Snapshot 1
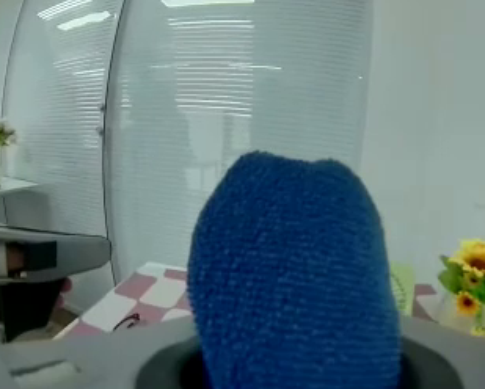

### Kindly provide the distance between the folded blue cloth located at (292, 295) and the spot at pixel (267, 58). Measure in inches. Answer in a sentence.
The actual distance between the folded blue cloth located at (292, 295) and the spot at pixel (267, 58) is close to 36.1in.

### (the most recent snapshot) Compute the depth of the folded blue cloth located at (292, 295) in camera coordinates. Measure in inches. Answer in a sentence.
The folded blue cloth located at (292, 295) sits 2.1in from the camera.

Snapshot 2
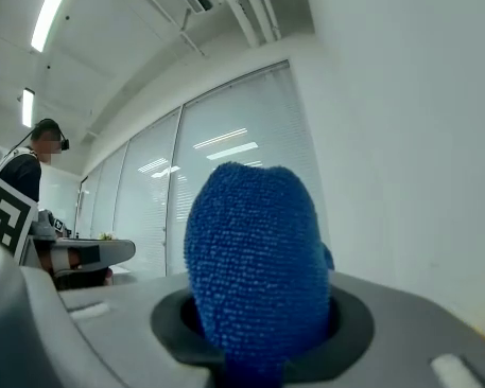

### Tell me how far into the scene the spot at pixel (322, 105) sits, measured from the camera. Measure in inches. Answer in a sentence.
Seen from the camera, the spot at pixel (322, 105) lies at a depth of 30.0in.

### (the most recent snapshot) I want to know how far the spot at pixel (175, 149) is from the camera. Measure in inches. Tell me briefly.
The spot at pixel (175, 149) is at a depth of 52.2in.

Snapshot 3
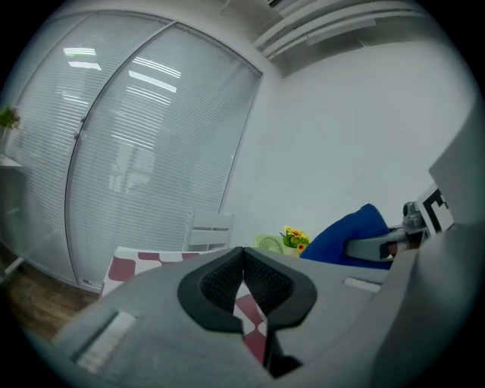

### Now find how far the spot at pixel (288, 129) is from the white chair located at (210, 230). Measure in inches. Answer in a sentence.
A straight line from the white chair located at (210, 230) to the spot at pixel (288, 129) would be 40.0in long.

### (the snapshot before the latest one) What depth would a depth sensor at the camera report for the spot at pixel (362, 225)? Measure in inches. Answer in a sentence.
The estimated depth of the spot at pixel (362, 225) from the camera is 22.4in.

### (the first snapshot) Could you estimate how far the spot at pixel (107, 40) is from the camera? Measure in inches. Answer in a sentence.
Looking through the camera, the spot at pixel (107, 40) is about 37.9in away.

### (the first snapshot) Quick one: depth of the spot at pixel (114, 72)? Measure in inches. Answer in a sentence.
Measured from the camera, the spot at pixel (114, 72) is 38.8in away.

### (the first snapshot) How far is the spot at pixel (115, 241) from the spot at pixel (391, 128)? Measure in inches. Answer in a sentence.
The distance separating the spot at pixel (115, 241) and the spot at pixel (391, 128) is roughly 51.4in.

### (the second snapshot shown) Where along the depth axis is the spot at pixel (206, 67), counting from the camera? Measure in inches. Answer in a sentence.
Along the camera's viewing axis, the spot at pixel (206, 67) is 56.1in out.

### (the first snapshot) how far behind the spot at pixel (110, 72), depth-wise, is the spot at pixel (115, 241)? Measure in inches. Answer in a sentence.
Seen from the camera, the spot at pixel (115, 241) lies further off than the spot at pixel (110, 72) by about 6.2in.

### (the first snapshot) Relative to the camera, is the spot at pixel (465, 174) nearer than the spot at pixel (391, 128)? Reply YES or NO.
YES.

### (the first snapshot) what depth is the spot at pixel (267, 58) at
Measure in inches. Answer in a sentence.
As far as I can tell, the spot at pixel (267, 58) is 31.6in from the camera.

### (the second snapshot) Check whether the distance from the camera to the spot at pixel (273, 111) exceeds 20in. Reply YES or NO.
YES.

